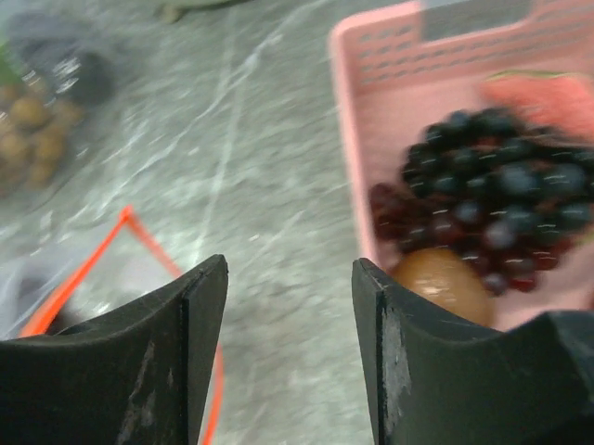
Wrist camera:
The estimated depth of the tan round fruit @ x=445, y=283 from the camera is twenty-one centimetres.
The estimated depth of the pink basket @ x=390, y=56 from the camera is twenty-eight centimetres.
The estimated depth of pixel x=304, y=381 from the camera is twenty-eight centimetres.
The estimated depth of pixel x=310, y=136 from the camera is thirty-three centimetres.
